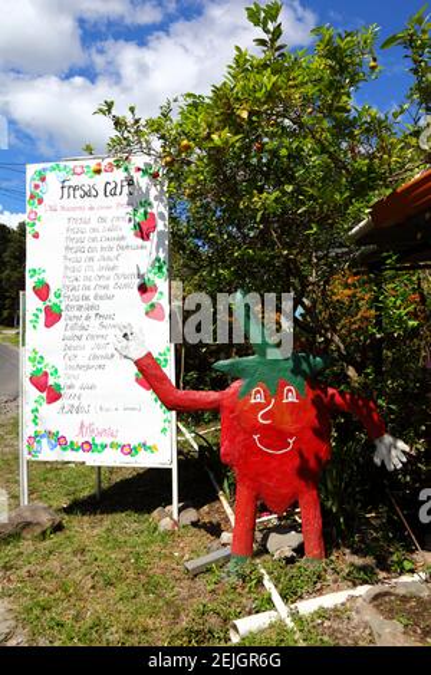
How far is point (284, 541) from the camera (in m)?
4.102
